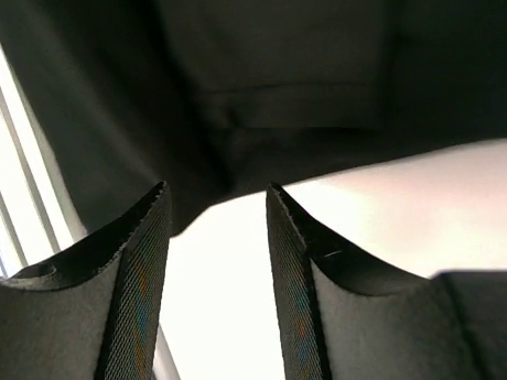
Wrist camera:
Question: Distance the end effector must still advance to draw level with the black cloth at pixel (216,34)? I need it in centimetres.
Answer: 8.0

